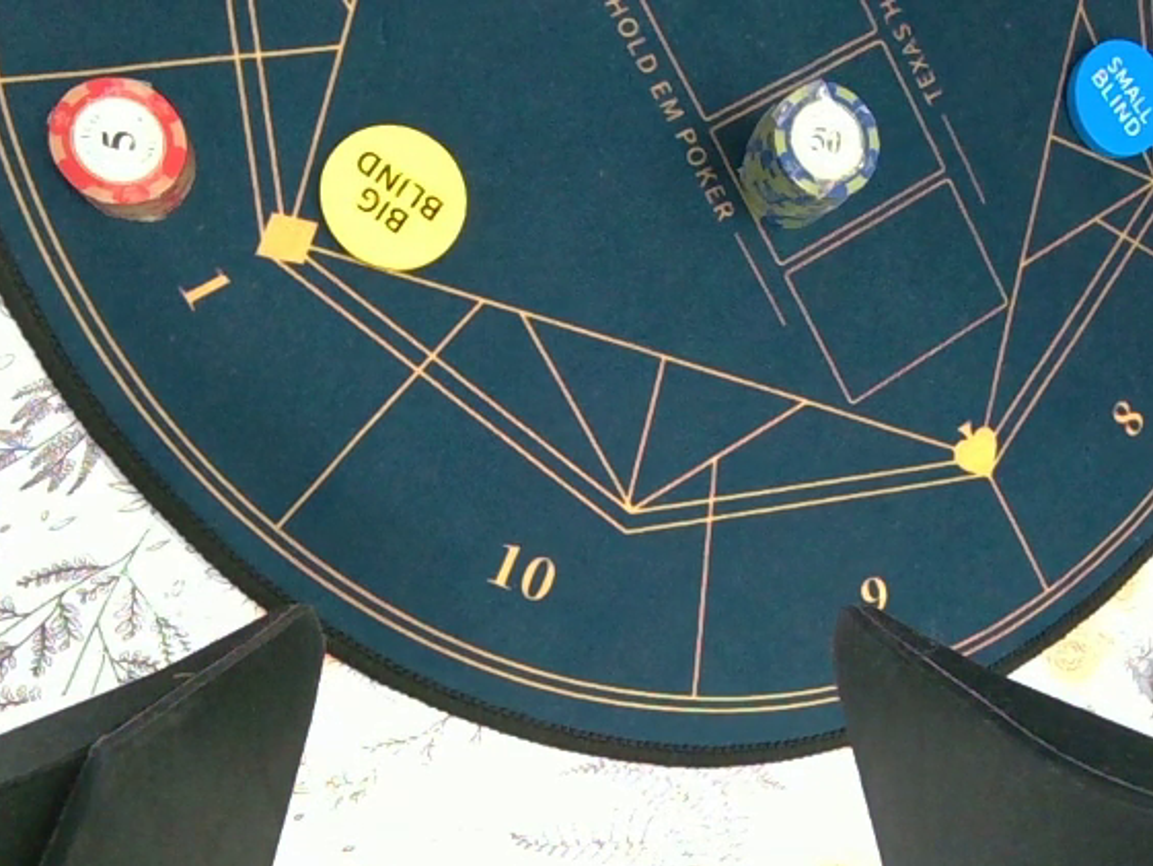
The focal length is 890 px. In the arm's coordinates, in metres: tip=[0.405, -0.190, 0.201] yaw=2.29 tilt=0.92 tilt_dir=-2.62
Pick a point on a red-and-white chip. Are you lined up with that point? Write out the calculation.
Red-and-white chip: at (120, 142)
Where the gripper would land, going straight down: (466, 566)
Gap right in the image ~ -0.113 m
Gap up in the image ~ 0.136 m
Image right, in the arm's axes = (cos(yaw), sin(yaw)) = (cos(2.29), sin(2.29)) = (-0.659, 0.752)
Image up, in the arm's axes = (-sin(yaw), cos(yaw)) = (-0.752, -0.659)
Move = gap right * image right + gap up * image up = -0.113 * (-0.659, 0.752) + 0.136 * (-0.752, -0.659) = (-0.028, -0.175) m
Target = tip + move = (0.405, -0.190) + (-0.028, -0.175) = (0.377, -0.365) m
Length of the move = sqrt((-0.028)**2 + (-0.175)**2) = 0.177 m
Lined up (within 0.02 m)? 0.177 >= 0.02, so no
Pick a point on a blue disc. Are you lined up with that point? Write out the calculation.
Blue disc: at (1119, 91)
Where the gripper would land, going straight down: (466, 566)
Gap right in the image ~ 0.283 m
Gap up in the image ~ 0.207 m
Image right, in the arm's axes = (cos(yaw), sin(yaw)) = (cos(2.29), sin(2.29)) = (-0.659, 0.752)
Image up, in the arm's axes = (-sin(yaw), cos(yaw)) = (-0.752, -0.659)
Move = gap right * image right + gap up * image up = 0.283 * (-0.659, 0.752) + 0.207 * (-0.752, -0.659) = (-0.342, 0.076) m
Target = tip + move = (0.405, -0.190) + (-0.342, 0.076) = (0.063, -0.114) m
Length of the move = sqrt((-0.342)**2 + 0.076**2) = 0.350 m
Lined up (within 0.02 m)? 0.350 >= 0.02, so no
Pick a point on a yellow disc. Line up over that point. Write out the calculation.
Yellow disc: at (393, 194)
Where the gripper would land, going straight down: (466, 566)
Gap right in the image ~ -0.027 m
Gap up in the image ~ 0.133 m
Image right, in the arm's axes = (cos(yaw), sin(yaw)) = (cos(2.29), sin(2.29)) = (-0.659, 0.752)
Image up, in the arm's axes = (-sin(yaw), cos(yaw)) = (-0.752, -0.659)
Move = gap right * image right + gap up * image up = -0.027 * (-0.659, 0.752) + 0.133 * (-0.752, -0.659) = (-0.082, -0.108) m
Target = tip + move = (0.405, -0.190) + (-0.082, -0.108) = (0.323, -0.298) m
Length of the move = sqrt((-0.082)**2 + (-0.108)**2) = 0.136 m
Lined up to begin with (within 0.02 m)? 0.136 >= 0.02, so no
